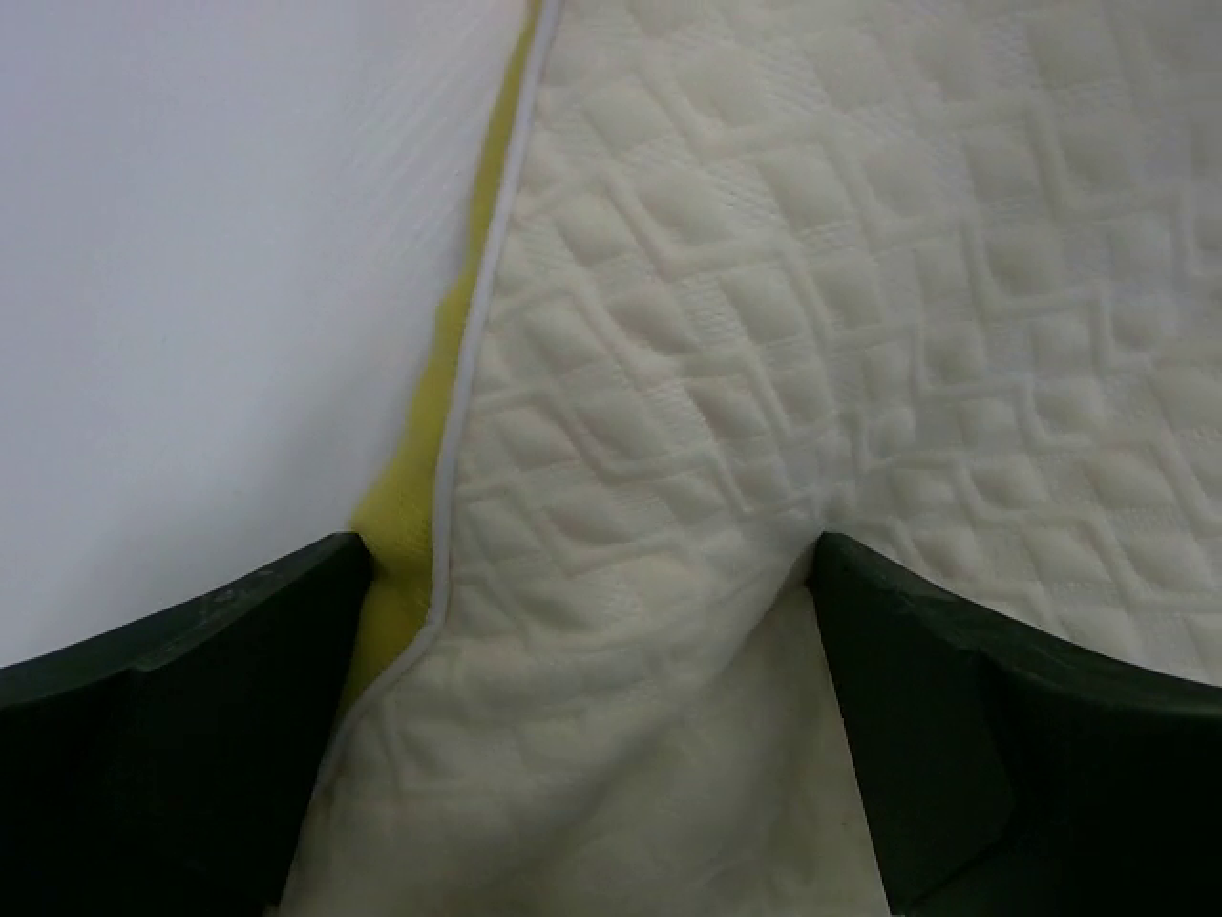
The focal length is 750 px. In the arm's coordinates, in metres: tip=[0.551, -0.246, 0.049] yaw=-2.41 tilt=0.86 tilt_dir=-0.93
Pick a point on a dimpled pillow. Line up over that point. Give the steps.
Dimpled pillow: at (764, 344)
Going straight down, the gripper lands at: (586, 550)
Gap right in the picture ≈ 0.028 m
Gap up in the picture ≈ 0.038 m
Picture right, in the arm's axes = (cos(yaw), sin(yaw)) = (cos(-2.41), sin(-2.41)) = (-0.744, -0.668)
Picture up, in the arm's axes = (-sin(yaw), cos(yaw)) = (0.668, -0.744)
Move = gap right × picture right + gap up × picture up = 0.028 × (-0.744, -0.668) + 0.038 × (0.668, -0.744) = (0.005, -0.047) m
Target = tip + move = (0.551, -0.246) + (0.005, -0.047) = (0.556, -0.293) m
Distance to move = √(0.005² + (-0.047)²) = 0.047 m
Already lined up (within 0.02 m)? 0.047 ≥ 0.02, so no
